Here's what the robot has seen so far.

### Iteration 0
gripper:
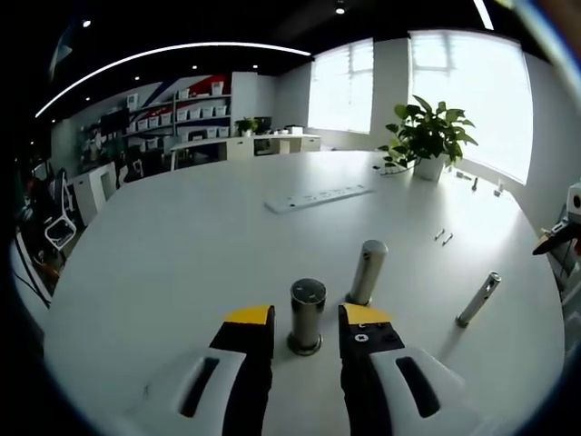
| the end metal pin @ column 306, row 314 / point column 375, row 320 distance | 0.037 m. |
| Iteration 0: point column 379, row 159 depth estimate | 1.012 m. |

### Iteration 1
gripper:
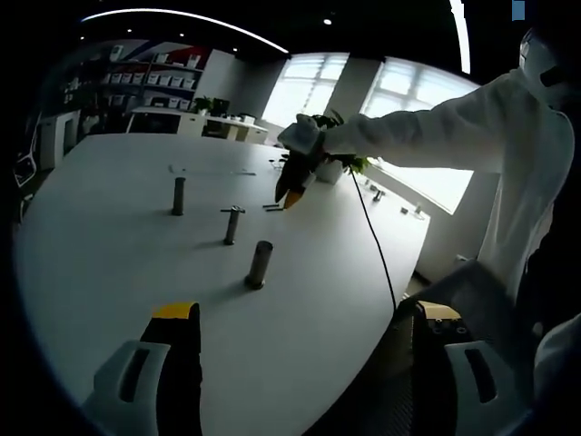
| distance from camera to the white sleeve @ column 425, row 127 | 0.266 m. |
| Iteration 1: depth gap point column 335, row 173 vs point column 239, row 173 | 0.333 m. |
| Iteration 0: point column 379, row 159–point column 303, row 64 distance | 4.511 m. |
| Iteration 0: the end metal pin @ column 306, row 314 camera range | 0.096 m. |
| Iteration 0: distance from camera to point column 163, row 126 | 3.535 m. |
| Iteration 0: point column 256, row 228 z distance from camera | 0.280 m. |
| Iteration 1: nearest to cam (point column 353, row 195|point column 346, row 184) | Point column 353, row 195. |
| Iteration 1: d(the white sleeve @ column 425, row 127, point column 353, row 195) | 0.670 m. |
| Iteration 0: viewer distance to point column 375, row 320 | 0.086 m. |
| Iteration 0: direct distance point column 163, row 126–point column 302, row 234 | 5.479 m. |
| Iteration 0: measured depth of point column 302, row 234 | 0.269 m. |
